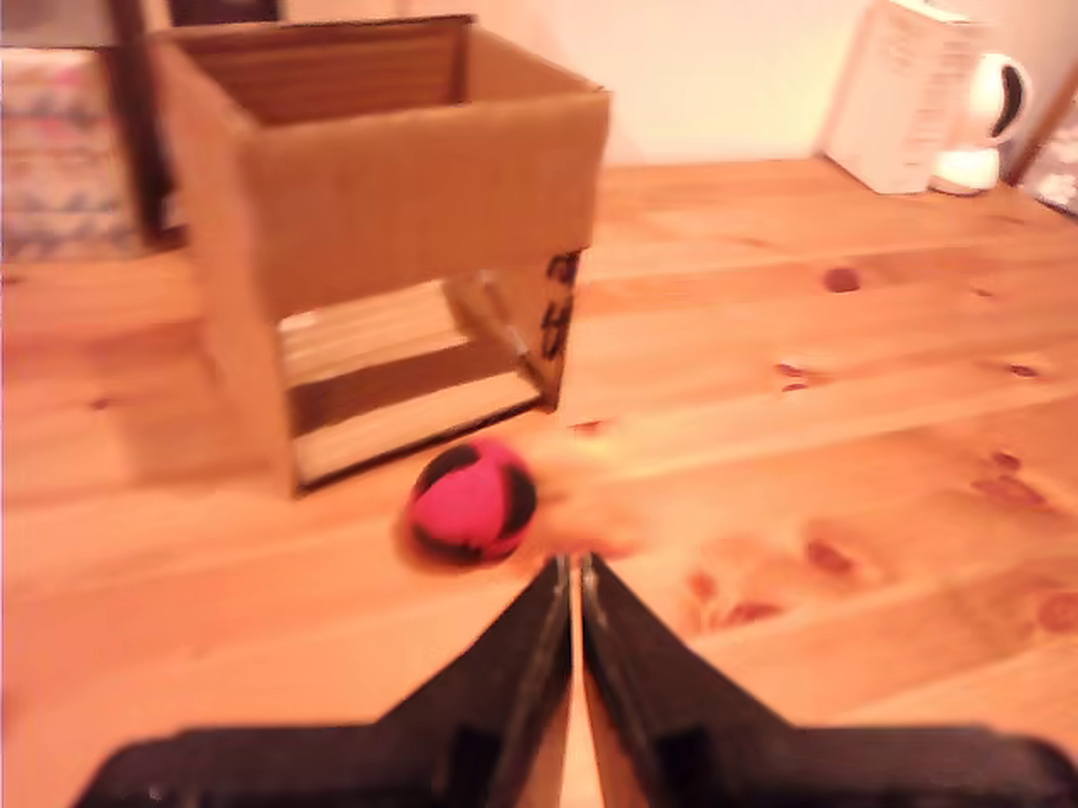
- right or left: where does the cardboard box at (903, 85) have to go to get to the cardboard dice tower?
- Left
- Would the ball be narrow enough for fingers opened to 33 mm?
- No
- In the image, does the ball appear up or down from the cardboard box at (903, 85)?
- Down
